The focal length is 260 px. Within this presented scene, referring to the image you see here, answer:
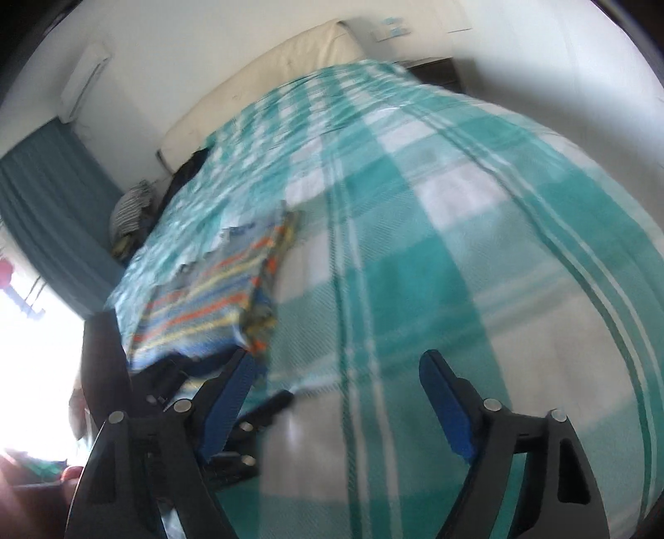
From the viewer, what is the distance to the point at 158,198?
6.202 ft

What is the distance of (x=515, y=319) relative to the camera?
122 mm

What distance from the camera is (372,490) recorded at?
0.105 m

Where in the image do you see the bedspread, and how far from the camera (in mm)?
(457,232), 177 mm

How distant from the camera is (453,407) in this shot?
0.232 ft

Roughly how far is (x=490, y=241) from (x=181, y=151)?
2.033m

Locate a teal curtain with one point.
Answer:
[46,199]

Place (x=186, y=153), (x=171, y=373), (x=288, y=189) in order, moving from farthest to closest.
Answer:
(x=186, y=153), (x=288, y=189), (x=171, y=373)

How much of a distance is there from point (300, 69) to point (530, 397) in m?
1.681

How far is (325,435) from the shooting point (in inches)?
5.50

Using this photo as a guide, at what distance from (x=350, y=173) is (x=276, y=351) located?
0.245 m

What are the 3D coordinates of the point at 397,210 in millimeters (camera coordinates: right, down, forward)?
(57, -71, 228)

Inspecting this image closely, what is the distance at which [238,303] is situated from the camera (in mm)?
262

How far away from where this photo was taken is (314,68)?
1.082 meters

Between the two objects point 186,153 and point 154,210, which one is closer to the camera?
point 186,153

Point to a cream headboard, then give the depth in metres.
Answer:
(270,71), 1.088 metres

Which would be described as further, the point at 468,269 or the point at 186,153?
the point at 186,153

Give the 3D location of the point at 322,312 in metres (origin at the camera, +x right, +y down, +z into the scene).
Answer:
(-0.011, 0.022, 0.204)

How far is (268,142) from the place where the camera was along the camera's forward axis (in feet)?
3.033

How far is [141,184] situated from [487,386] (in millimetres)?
2662
